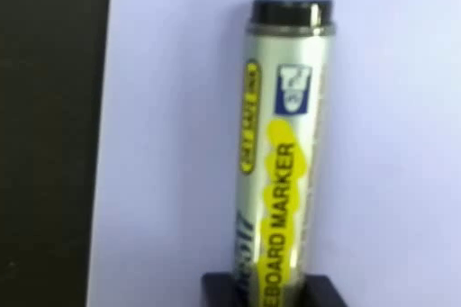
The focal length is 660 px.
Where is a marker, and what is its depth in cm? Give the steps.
Pixel: (290, 23)
Edge pixels: (238, 179), (312, 188)
Size in pixels = sqrt((312 - 238)^2 + (188 - 179)^2) = 75 px
Physical size ≈ 1.7 cm
Distance = focal length * physical size / size in pixels = 660 * 1.7 / 75 = 15.0 cm
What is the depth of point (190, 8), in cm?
14.8
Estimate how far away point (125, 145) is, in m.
0.161
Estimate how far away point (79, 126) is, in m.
0.158
